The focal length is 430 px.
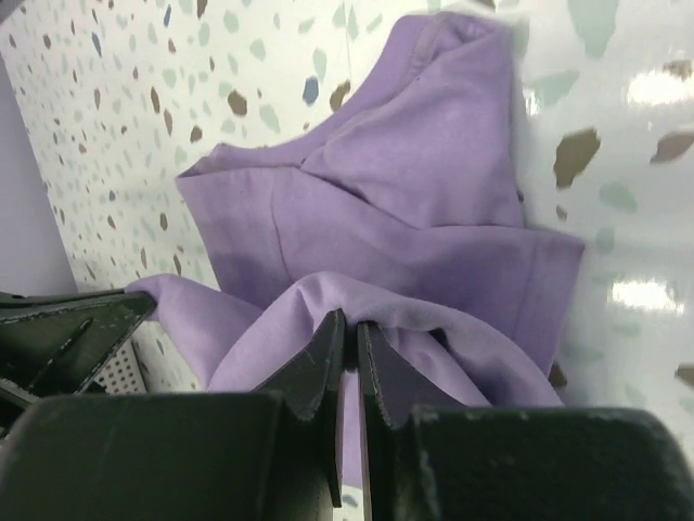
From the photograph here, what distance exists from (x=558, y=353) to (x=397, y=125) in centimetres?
13.3

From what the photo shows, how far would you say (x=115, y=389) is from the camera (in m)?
0.521

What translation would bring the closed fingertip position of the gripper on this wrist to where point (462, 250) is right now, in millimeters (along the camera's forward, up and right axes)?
(51, 26, 52)

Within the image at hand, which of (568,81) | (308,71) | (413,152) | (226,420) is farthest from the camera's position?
(308,71)

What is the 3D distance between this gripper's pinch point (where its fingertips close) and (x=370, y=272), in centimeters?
9.1

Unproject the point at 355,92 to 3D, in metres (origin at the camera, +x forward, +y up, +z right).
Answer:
(0.227, 0.093, 0.000)

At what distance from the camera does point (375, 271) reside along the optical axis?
0.236 meters

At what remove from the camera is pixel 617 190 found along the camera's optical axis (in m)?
0.165

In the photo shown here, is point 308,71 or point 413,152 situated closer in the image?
point 413,152

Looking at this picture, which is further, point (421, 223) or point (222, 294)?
point (222, 294)

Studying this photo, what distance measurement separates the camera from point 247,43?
0.872ft

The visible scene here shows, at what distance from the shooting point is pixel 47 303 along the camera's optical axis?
25.0 cm

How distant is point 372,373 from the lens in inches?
3.46

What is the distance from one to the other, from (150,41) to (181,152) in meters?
0.086

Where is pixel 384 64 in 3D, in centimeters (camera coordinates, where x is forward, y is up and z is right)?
(20.6, 9.8, 1.4)

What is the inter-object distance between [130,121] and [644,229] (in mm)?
410

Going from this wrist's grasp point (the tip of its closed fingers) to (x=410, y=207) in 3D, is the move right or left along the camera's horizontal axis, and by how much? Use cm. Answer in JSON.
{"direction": "right", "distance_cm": 2.9}

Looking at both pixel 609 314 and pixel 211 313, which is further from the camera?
pixel 211 313

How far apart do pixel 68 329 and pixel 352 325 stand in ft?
0.676

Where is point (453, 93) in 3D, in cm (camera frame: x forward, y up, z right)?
(18.2, 7.4, 4.2)

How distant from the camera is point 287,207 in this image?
27.0cm

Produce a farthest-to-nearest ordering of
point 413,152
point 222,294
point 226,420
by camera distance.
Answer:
point 222,294
point 413,152
point 226,420

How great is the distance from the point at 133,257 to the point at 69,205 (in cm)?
17.0

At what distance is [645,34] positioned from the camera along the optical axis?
14.5 centimetres

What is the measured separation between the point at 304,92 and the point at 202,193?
11.6cm

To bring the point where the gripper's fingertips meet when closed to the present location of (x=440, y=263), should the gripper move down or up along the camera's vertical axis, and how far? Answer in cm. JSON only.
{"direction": "up", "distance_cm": 2.0}

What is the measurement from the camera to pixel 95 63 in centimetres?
39.8
